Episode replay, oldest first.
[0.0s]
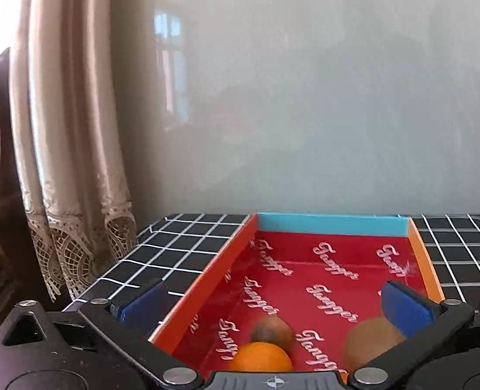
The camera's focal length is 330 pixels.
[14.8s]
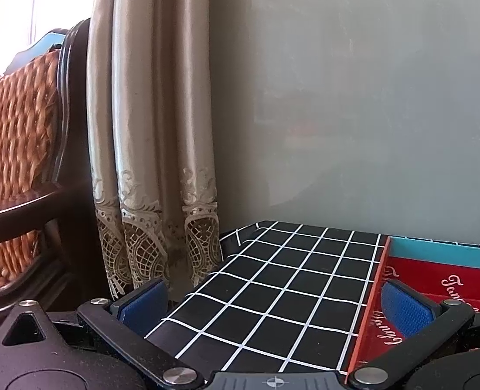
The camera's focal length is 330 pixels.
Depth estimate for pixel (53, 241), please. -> 55.4 centimetres
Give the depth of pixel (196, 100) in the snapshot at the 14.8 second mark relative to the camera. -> 49.6 centimetres
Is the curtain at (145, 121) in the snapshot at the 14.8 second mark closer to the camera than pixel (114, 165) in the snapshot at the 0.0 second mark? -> yes
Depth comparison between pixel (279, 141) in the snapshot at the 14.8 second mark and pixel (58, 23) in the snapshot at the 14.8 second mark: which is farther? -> pixel (58, 23) in the snapshot at the 14.8 second mark
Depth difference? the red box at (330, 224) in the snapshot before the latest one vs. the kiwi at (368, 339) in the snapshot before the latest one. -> 16.3 centimetres
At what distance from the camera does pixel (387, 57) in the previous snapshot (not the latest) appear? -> 44.4 centimetres
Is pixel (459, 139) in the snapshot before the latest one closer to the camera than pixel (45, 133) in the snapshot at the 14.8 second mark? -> yes
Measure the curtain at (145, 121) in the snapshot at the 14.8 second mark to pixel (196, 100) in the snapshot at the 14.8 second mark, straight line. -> 8.6 centimetres
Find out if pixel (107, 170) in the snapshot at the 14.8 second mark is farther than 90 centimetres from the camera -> no
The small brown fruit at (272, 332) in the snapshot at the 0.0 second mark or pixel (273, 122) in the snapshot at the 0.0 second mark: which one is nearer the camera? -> the small brown fruit at (272, 332) in the snapshot at the 0.0 second mark
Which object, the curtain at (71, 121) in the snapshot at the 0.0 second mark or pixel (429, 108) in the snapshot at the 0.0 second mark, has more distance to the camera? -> the curtain at (71, 121) in the snapshot at the 0.0 second mark
